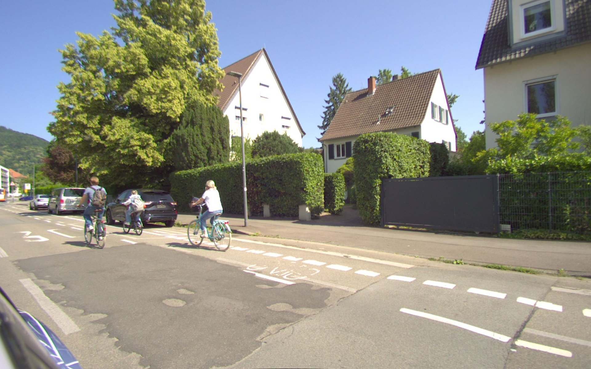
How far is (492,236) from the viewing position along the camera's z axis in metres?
7.84

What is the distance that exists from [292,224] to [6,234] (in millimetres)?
10639

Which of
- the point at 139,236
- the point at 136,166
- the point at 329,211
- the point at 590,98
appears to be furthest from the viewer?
the point at 136,166

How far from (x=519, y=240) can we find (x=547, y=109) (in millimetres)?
10476

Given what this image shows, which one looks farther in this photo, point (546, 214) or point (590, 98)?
point (590, 98)

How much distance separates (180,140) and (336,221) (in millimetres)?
12116

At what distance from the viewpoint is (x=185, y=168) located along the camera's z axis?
1970 cm

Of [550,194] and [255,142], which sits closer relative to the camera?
[550,194]

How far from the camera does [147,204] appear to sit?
1029 cm

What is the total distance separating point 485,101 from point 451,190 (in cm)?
599

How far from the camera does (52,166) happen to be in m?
37.6

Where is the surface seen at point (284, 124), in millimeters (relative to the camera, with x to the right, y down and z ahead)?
(-725, -6215, 33571)

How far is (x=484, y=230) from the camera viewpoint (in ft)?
28.8

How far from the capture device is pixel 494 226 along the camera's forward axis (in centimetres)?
845

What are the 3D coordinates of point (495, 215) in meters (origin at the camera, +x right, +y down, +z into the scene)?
(5.69, 0.85, 8.54)

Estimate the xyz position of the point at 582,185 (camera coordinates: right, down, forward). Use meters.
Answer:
(7.08, 0.05, 7.44)

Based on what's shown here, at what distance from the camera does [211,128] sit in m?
20.0

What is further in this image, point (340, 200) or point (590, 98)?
point (340, 200)

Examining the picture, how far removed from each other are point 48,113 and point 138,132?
4923mm

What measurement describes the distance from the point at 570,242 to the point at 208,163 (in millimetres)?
17663

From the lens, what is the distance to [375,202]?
10657 mm

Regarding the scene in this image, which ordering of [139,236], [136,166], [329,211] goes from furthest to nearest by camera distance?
[136,166] → [329,211] → [139,236]

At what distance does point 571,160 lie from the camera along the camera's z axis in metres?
7.58
